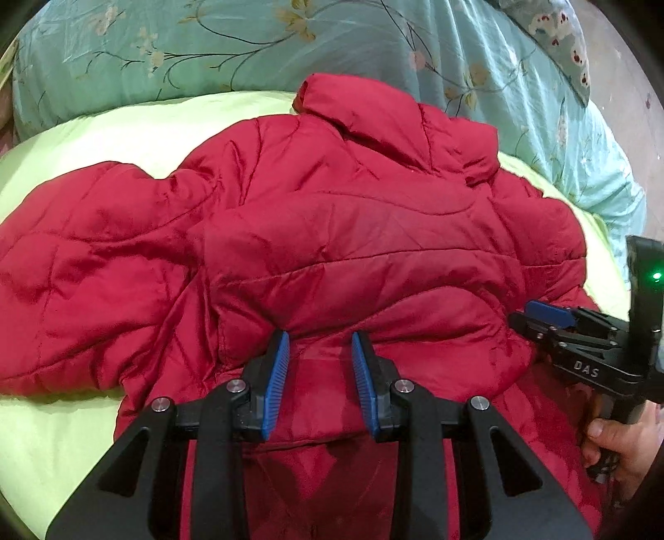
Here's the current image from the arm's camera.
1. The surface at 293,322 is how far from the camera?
4.4 inches.
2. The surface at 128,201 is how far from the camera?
4.1 inches.
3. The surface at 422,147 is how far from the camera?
8.5 inches.
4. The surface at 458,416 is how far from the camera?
2.5 inches.
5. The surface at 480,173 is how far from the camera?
9.2 inches.
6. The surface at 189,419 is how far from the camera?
2.5 inches.
